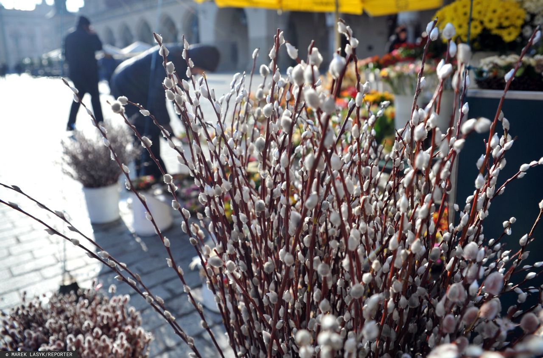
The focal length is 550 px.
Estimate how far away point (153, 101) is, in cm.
382.8
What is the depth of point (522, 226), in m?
2.104
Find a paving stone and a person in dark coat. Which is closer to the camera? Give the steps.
Paving stone: pixel (34, 265), depth: about 323.9 cm
Person in dark coat: pixel (153, 95), depth: about 377.7 cm
Depths: 323.9 < 377.7
Closer: paving stone
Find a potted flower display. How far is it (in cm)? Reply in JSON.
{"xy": [98, 169], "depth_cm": 363.4}
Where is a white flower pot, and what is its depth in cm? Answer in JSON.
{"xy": [155, 211], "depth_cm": 356.7}
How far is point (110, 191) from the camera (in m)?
3.754
